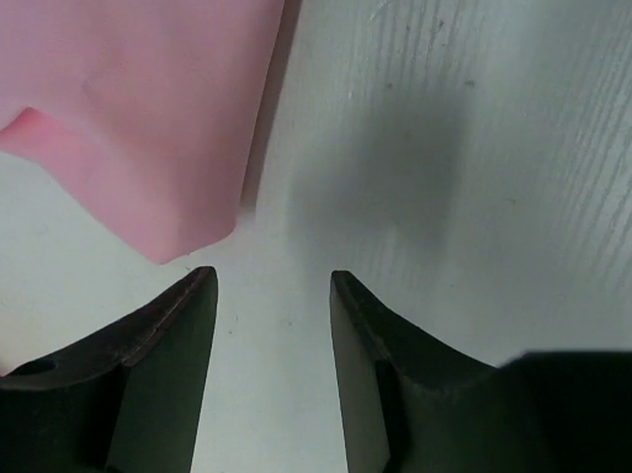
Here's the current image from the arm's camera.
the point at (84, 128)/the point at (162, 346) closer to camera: point at (162, 346)
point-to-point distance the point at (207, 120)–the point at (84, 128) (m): 0.044
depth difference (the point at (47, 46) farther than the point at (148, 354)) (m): 0.078
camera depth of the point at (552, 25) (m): 0.137
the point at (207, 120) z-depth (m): 0.159
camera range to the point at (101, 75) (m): 0.157
